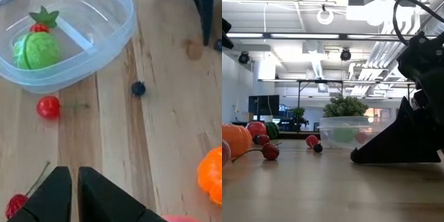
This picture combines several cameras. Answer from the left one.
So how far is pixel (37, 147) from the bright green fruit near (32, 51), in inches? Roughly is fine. 4 in.
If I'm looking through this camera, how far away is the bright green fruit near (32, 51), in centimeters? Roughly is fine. 35 cm.
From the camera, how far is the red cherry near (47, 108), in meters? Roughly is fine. 0.34 m.
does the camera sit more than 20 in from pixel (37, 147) No.
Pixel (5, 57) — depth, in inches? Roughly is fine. 16 in.
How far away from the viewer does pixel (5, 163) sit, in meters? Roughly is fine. 0.32 m.
